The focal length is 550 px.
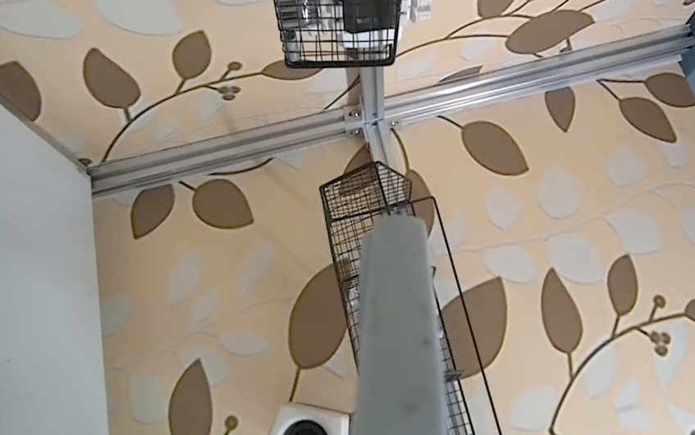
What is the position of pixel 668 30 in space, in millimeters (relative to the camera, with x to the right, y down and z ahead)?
(523, -283, 840)

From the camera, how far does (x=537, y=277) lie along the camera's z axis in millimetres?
759

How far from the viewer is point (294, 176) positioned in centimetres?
84.8

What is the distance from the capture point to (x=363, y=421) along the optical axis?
70 millimetres

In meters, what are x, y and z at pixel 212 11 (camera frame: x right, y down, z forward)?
(-0.143, -0.210, 0.610)

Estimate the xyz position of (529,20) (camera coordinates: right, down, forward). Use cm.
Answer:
(25.8, -25.8, 74.3)

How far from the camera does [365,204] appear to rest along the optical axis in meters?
0.773

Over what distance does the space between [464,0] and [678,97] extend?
0.426 metres

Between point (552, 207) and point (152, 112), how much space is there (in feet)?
1.884

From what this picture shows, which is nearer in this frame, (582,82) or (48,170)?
(48,170)

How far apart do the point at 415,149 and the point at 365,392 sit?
2.560 ft

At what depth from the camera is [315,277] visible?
31.25 inches

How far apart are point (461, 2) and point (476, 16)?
3.8 cm

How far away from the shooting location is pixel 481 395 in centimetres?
71.0

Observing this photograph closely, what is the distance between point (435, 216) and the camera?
0.795 m

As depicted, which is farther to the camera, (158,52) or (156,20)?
(158,52)

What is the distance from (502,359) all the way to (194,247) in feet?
1.518

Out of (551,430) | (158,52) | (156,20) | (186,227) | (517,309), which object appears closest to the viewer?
(156,20)

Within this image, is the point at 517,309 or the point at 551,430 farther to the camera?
the point at 517,309

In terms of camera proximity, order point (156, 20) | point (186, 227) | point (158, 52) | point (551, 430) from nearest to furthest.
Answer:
point (156, 20)
point (158, 52)
point (551, 430)
point (186, 227)

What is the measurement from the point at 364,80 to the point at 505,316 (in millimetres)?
360

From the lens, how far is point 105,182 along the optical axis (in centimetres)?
83.1

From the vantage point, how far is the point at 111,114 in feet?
2.396
